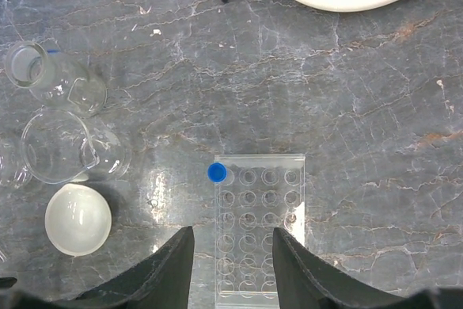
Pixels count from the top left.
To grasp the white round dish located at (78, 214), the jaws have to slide left.
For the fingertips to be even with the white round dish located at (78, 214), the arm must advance 9.2 cm.
